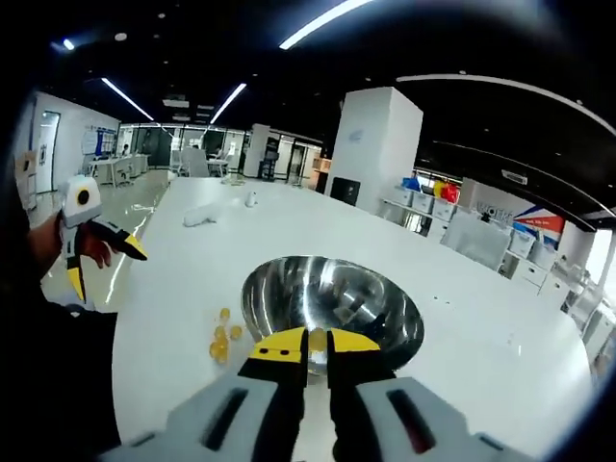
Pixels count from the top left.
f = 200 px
Q: Which sits closer to the camera, the bowl at <332, 306> or the table at <481, 318>, in this frame?
[1] the table [2] the bowl
A: 2
Q: Estimate how far from the lens the surface at <473, 329> is.
[1] 44 centimeters [2] 66 centimeters [3] 30 centimeters [4] 20 centimeters
A: 3
Q: nearer the camera? the surface at <391, 317> or the surface at <367, 77>
[1] the surface at <391, 317> [2] the surface at <367, 77>
A: 1
Q: How far is the table at <481, 318> located from the bowl at <332, 306>?
[1] 40 centimeters [2] 84 centimeters
A: 1
Q: Of the two, the surface at <411, 387> and the surface at <349, 171>, which is closest to the camera?
[1] the surface at <411, 387> [2] the surface at <349, 171>
A: 1
Q: Which is more close to camera, the surface at <430, 315> or the surface at <339, 166>?
[1] the surface at <430, 315> [2] the surface at <339, 166>
A: 1
